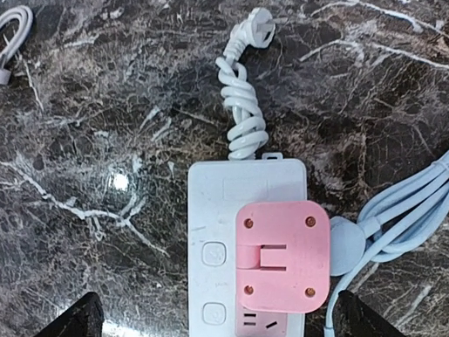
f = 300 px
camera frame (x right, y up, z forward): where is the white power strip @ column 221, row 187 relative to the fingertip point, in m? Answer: (0.003, 0.034, 0.100)
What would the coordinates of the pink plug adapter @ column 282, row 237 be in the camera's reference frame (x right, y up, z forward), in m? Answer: (0.036, -0.043, 0.160)
